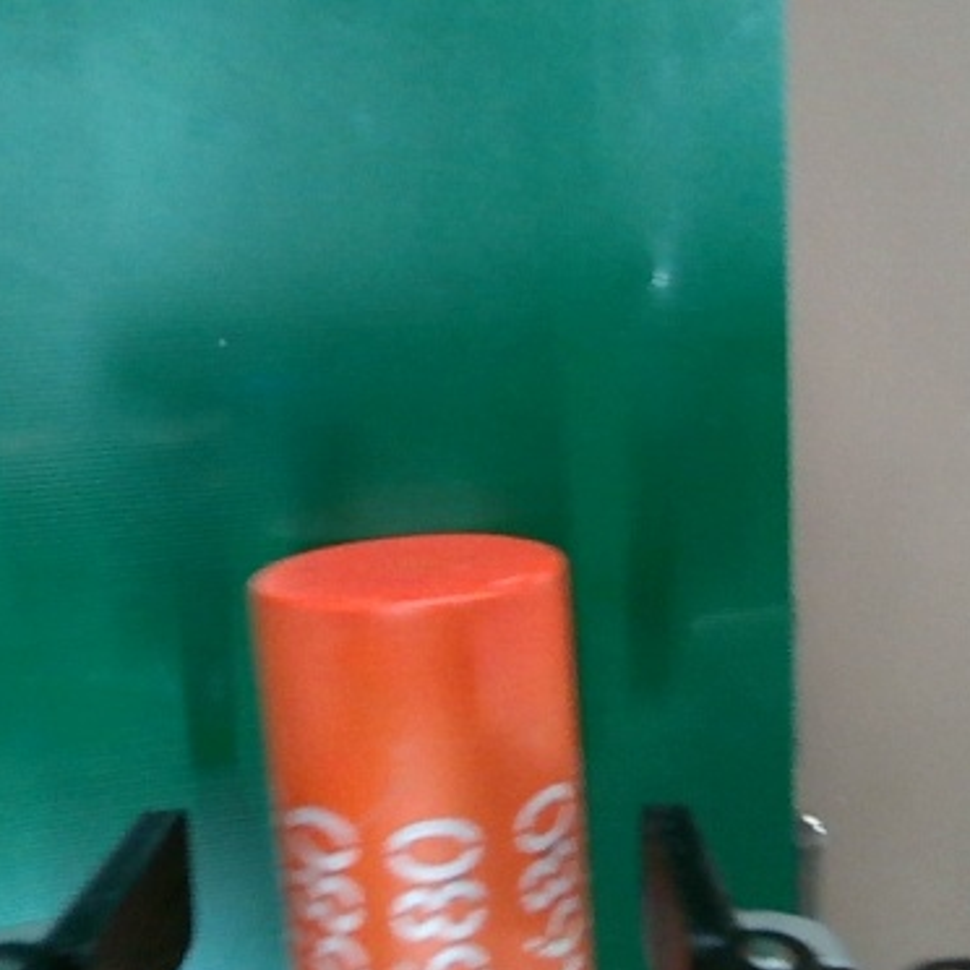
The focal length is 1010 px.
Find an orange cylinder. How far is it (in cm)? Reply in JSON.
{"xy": [418, 692], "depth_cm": 12.8}
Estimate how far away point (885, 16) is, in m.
0.24
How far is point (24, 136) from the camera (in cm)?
15.1
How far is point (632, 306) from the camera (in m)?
0.17
